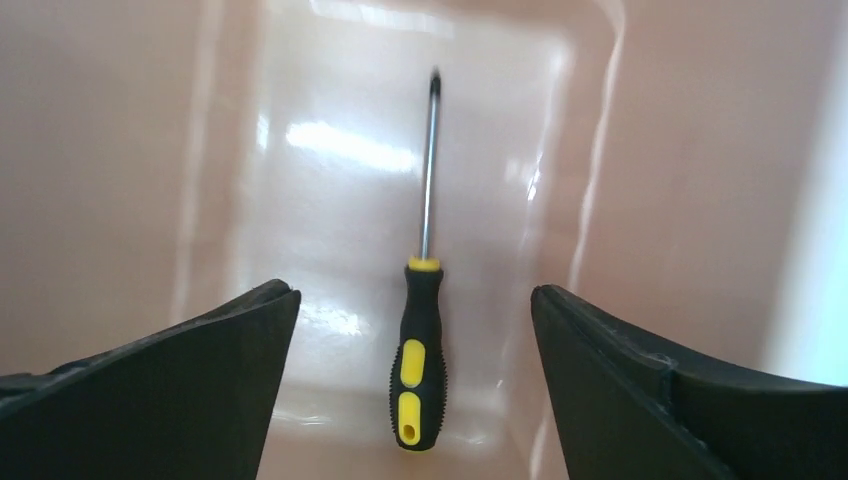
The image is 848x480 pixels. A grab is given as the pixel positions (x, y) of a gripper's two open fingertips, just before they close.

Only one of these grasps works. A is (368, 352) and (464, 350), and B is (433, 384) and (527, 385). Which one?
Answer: A

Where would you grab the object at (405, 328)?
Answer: [[372, 343], [463, 345]]

